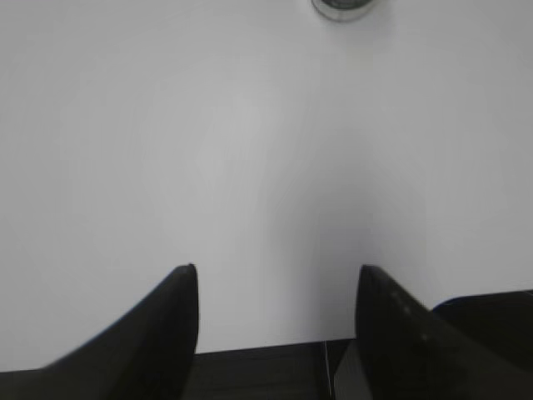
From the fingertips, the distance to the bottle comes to 0.295 m.
